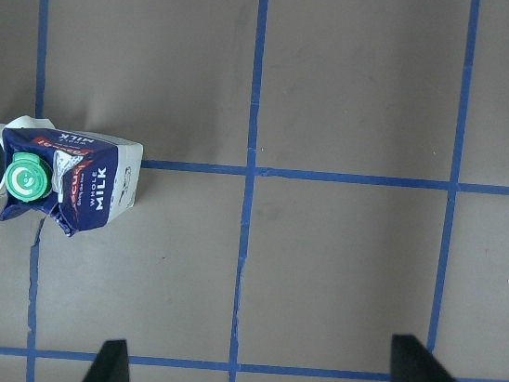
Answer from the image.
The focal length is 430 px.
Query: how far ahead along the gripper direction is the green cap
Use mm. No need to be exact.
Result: 149 mm.
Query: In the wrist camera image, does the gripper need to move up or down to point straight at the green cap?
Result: Up.
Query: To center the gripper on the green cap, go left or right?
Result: Left.
